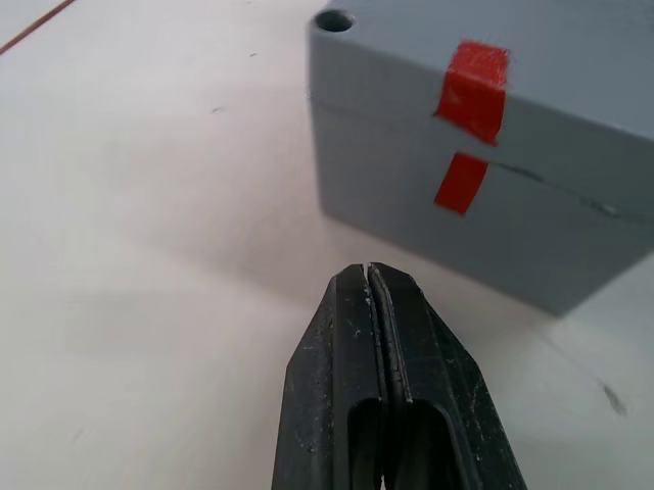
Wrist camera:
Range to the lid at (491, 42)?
75 mm

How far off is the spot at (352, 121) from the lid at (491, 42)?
31 mm

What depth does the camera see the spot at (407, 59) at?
73 mm

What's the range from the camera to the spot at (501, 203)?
86 mm

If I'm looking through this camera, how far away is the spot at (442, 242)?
106 mm

